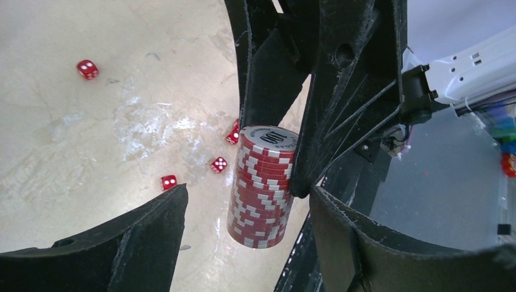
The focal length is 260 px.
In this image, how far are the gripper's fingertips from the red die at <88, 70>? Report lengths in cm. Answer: 29.3
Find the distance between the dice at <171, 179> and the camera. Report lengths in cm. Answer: 32.8
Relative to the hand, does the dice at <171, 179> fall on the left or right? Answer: left
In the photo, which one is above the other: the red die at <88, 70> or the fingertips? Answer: the red die at <88, 70>
